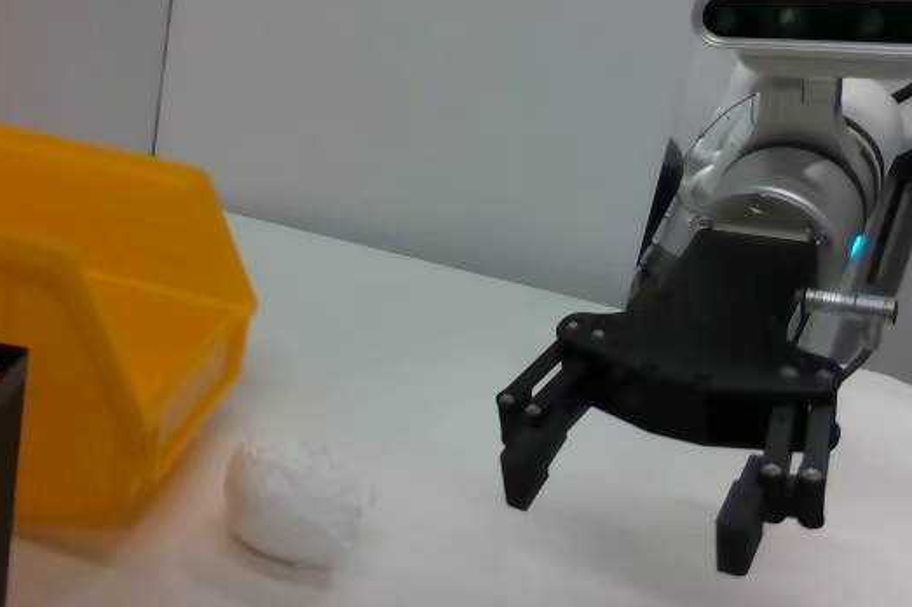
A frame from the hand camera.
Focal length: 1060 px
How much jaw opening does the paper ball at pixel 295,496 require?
About 5.7 cm.
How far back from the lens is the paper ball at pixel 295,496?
Depth: 42.2 cm.
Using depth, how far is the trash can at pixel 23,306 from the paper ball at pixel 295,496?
I'd say 13.0 cm.
